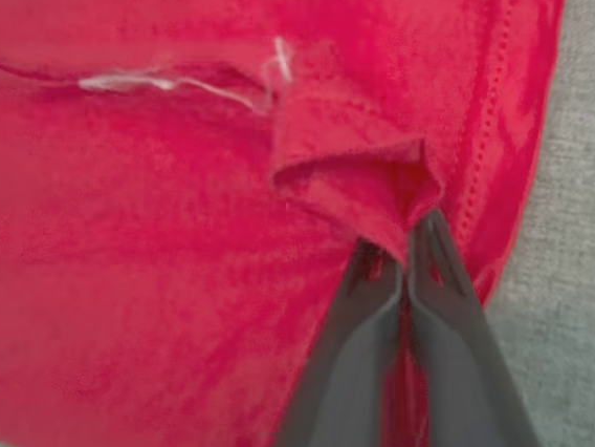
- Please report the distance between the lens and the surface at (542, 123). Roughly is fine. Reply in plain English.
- Its depth is about 9 cm.
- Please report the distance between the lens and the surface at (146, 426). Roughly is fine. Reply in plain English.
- Its depth is about 12 cm.
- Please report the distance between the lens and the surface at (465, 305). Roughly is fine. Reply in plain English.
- Its depth is about 8 cm.
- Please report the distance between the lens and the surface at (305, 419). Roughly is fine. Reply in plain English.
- Its depth is about 6 cm.
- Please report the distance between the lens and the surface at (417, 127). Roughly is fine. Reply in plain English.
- Its depth is about 10 cm.
